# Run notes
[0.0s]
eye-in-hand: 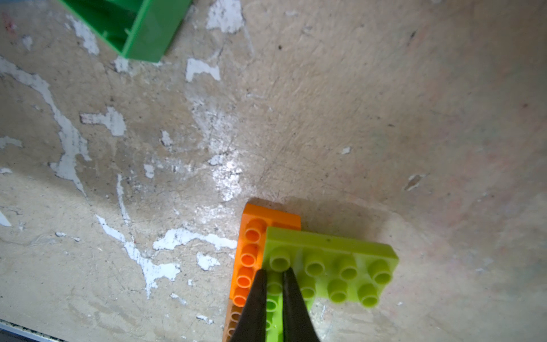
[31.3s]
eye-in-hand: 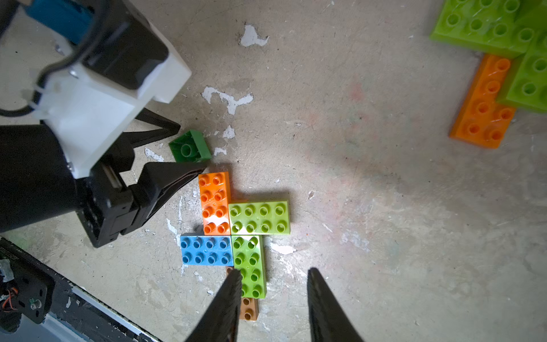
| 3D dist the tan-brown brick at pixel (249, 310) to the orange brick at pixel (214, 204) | 12 centimetres. |
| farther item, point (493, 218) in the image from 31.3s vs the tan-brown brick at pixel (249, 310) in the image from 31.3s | The tan-brown brick at pixel (249, 310) in the image from 31.3s. |
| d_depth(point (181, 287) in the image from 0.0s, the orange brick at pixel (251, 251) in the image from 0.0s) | 4 centimetres. |
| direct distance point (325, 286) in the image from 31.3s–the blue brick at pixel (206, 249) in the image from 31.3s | 17 centimetres. |
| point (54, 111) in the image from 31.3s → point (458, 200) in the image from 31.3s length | 31 centimetres. |
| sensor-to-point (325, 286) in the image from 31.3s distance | 8 centimetres. |
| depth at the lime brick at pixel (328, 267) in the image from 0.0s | 10 centimetres. |
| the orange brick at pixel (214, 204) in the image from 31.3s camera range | 21 centimetres. |
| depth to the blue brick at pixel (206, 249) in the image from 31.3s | 21 centimetres. |
